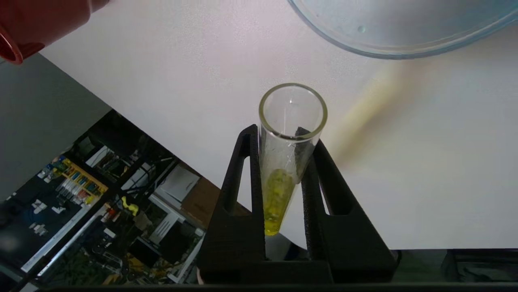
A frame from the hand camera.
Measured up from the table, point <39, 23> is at 7 centimeters.
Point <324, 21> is 4 centimeters above the table.
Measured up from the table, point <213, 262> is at 13 centimeters.
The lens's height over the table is 14 centimeters.
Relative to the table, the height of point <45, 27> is 6 centimeters.
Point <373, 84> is 0 centimeters above the table.
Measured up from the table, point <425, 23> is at 3 centimeters.
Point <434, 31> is 3 centimeters above the table.
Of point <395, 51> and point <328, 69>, point <395, 51> is higher.
